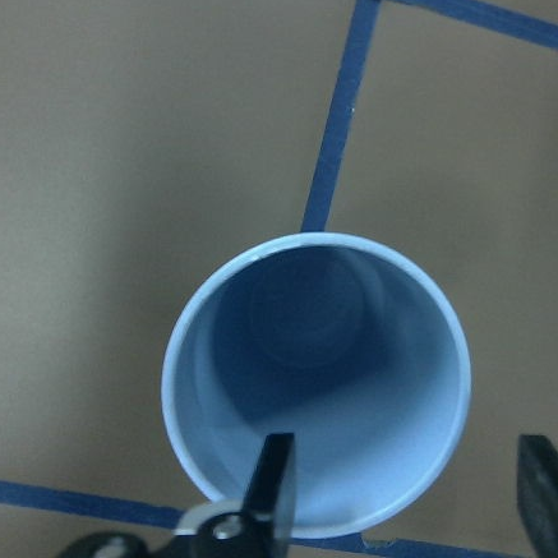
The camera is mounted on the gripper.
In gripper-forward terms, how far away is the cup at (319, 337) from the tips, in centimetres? 9.9cm
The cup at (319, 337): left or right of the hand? left
